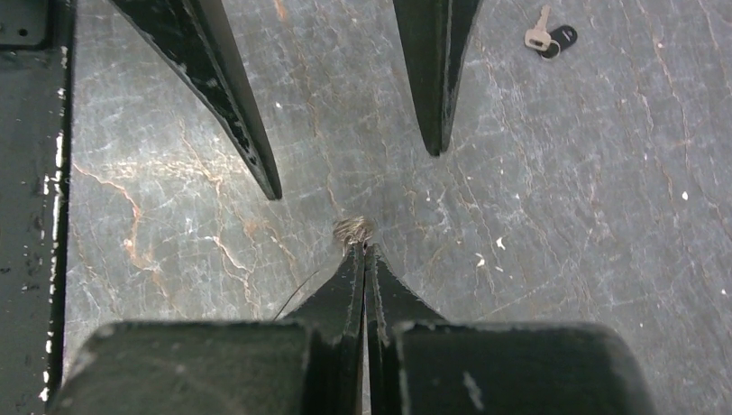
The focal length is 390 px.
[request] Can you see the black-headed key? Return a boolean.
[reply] true
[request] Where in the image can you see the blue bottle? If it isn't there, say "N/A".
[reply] N/A
